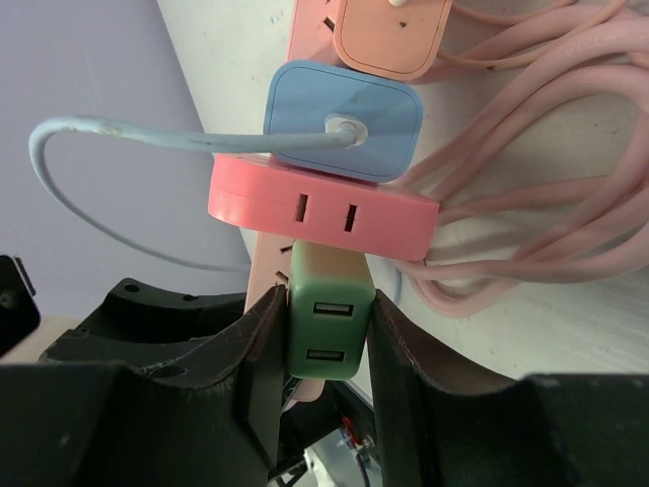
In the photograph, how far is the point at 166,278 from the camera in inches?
25.46

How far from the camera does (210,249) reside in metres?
0.67

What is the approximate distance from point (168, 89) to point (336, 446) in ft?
1.99

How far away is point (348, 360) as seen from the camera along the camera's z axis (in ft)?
0.43

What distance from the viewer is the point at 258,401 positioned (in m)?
0.09

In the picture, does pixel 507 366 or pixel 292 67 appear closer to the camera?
pixel 292 67

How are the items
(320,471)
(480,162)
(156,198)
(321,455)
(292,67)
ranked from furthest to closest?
(320,471) > (321,455) > (156,198) > (480,162) > (292,67)

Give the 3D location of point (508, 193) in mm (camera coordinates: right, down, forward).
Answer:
(69, -22, 156)

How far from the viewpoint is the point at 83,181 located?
1.874ft

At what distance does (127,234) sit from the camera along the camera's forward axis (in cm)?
61.0

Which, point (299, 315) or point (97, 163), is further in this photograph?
point (97, 163)

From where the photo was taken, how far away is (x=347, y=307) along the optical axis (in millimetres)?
126

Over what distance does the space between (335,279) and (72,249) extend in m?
0.59

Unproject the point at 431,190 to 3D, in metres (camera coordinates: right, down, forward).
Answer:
(0.048, -0.029, 0.195)

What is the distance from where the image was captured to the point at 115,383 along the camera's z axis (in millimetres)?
39

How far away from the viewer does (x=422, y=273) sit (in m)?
0.21

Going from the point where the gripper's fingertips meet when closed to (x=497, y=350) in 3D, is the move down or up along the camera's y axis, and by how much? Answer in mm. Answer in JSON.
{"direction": "down", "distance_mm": 34}

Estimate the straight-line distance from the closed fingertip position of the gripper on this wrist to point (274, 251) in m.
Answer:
0.03

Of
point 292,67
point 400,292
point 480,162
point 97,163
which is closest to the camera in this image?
point 292,67

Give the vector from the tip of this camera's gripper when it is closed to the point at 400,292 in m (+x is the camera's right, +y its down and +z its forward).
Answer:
(0.047, 0.011, 0.120)

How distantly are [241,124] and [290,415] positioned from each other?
1.072 ft

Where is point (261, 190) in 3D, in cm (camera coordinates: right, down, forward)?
(-1.8, -1.5, 10.0)

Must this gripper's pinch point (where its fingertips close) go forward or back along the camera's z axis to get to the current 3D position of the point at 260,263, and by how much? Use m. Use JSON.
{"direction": "forward", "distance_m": 0.019}

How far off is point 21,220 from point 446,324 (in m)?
0.59

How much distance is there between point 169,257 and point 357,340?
571 millimetres

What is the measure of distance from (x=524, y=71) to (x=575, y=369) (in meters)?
0.12

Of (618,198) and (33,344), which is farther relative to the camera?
(33,344)
